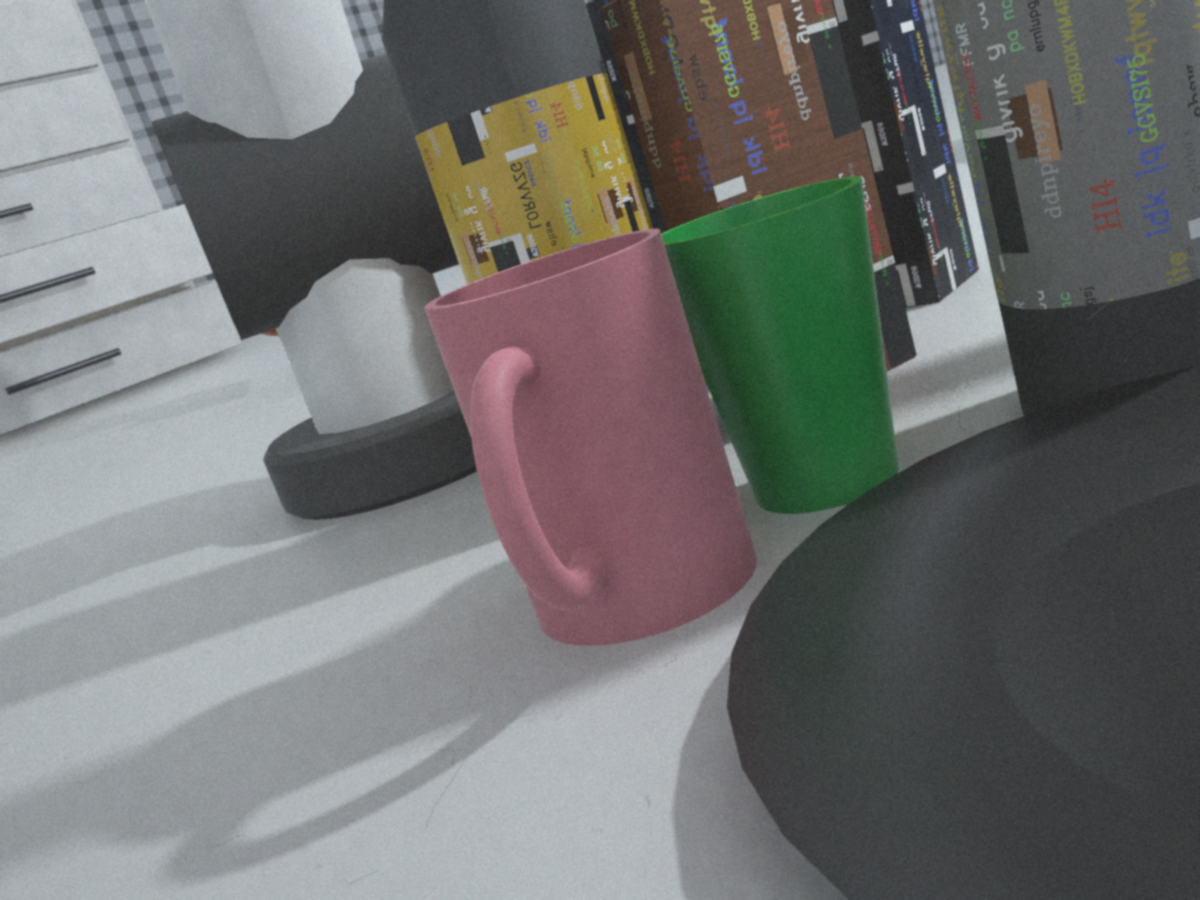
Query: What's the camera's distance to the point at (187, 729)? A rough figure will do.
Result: 33 centimeters
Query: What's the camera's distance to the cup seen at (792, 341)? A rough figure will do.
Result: 32 centimeters
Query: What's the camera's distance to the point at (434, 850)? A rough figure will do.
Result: 23 centimeters
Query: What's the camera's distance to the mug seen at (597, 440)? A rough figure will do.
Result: 28 centimeters
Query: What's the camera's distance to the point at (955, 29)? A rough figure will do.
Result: 32 centimeters
